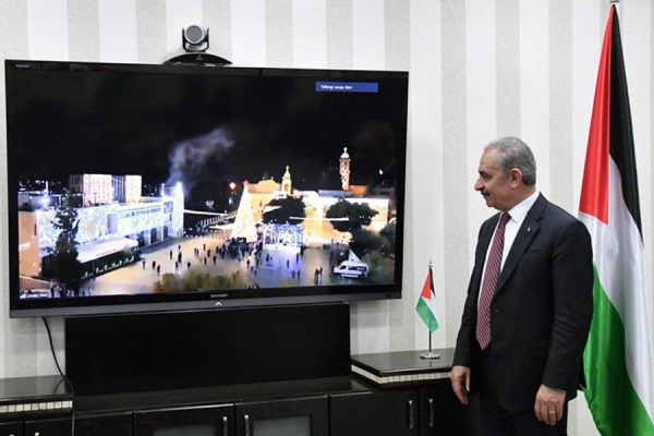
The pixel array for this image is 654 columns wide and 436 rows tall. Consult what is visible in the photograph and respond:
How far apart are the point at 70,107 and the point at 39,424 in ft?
4.09

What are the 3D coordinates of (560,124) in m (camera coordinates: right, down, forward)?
(1.22, -0.49, 4.18)

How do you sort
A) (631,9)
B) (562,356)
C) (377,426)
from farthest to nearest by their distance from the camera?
1. (631,9)
2. (377,426)
3. (562,356)

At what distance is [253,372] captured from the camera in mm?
3516

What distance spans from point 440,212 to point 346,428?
4.00 feet

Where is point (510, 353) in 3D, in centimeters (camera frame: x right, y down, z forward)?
(67, 50, 292)

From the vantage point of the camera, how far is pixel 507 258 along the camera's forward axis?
2.98 metres

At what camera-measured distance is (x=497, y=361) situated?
9.70 feet

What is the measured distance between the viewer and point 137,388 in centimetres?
337

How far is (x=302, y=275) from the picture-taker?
3.61 metres

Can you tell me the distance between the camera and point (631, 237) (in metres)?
3.39

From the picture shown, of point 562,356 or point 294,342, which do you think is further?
point 294,342

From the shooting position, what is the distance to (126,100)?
3.32 m

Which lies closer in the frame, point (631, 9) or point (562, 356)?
point (562, 356)

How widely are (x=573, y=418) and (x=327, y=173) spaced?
1.90m

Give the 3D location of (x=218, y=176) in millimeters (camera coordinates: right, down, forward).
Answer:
(-470, -182, 3467)

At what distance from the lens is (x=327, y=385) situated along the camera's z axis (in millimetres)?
3492

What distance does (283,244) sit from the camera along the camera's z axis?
358cm

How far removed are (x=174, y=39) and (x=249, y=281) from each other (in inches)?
44.3

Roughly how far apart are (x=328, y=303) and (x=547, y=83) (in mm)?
1661

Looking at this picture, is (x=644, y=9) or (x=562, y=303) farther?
(x=644, y=9)

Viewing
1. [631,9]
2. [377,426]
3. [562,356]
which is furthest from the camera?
[631,9]

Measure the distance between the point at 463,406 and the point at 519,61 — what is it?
1.79 meters
